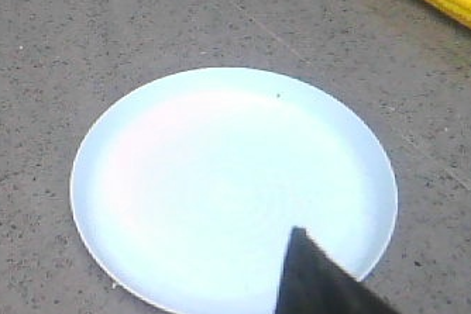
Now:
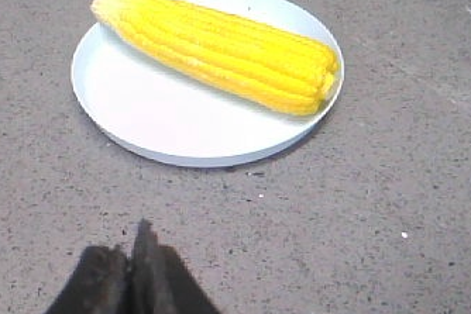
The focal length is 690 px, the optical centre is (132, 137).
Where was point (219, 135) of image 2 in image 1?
[246, 280]
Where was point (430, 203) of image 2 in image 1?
out of view
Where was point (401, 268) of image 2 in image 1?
out of view
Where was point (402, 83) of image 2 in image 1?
[464, 206]
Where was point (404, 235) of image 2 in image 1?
out of view
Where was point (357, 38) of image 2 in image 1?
[407, 137]
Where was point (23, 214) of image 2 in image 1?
out of view
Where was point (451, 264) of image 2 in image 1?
out of view
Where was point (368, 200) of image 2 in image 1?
out of view
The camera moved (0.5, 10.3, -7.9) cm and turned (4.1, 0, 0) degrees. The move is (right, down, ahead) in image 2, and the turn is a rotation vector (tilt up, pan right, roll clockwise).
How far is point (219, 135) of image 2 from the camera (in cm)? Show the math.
In image 1: (246, 280)
Lens distortion: small
Corrected for the turn = (246, 280) rotated by (-4.1, 0, 0) degrees = (248, 332)
Shift in y = 332 - 135 = 197 px
Pixels from centre = 332 - 137 = 195 px
Depth = (focal length * move down - pixels from centre * move ahead) / shift = (690 * 10.3 - 195 * (-7.9)) / 197 = (7107 - (-1540.5)) / 197 = 8647.5 / 197 = 43.9 cm
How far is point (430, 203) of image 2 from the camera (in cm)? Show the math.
In image 1: out of view, so can't triangulate
Depth by eye: about 39.5 cm
